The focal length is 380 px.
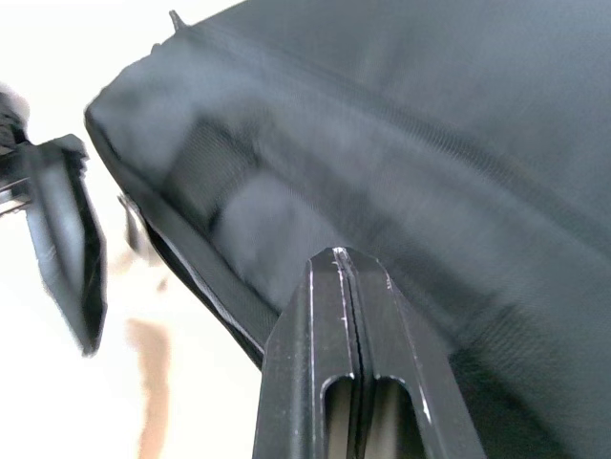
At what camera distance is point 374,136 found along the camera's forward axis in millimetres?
176

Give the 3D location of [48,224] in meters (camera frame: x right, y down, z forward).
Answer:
(-0.102, -0.001, 0.148)

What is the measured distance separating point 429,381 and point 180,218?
13.9cm

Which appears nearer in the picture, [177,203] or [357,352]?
[357,352]

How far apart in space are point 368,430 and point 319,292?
25 mm

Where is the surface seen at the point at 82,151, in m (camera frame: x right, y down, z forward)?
(-0.102, -0.034, 0.170)

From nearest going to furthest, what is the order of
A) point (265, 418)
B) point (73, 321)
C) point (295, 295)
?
point (265, 418) < point (295, 295) < point (73, 321)

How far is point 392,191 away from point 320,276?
88mm

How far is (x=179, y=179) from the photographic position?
0.596ft

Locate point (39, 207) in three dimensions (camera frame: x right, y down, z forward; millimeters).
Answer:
(-109, -8, 152)

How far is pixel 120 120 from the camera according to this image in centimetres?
21.3

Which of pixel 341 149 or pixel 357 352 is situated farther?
pixel 341 149

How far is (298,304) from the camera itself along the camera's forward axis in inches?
2.77

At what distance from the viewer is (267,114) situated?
19.5 cm

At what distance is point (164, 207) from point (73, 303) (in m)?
0.058

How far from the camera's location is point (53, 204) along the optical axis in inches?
5.98

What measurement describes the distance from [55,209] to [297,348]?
137 millimetres

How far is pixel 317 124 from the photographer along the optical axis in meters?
0.185

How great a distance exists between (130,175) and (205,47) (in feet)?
0.364

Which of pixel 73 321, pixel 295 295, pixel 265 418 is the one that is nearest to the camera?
pixel 265 418

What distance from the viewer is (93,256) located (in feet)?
0.490

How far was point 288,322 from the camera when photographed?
0.067 metres
